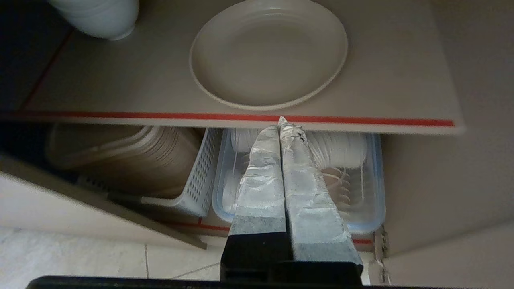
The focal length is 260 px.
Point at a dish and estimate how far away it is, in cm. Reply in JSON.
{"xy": [268, 52], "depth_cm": 36.1}
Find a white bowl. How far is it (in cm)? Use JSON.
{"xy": [96, 16], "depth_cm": 36.8}
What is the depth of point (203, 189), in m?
0.627
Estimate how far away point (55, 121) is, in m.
0.372
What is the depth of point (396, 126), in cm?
28.5
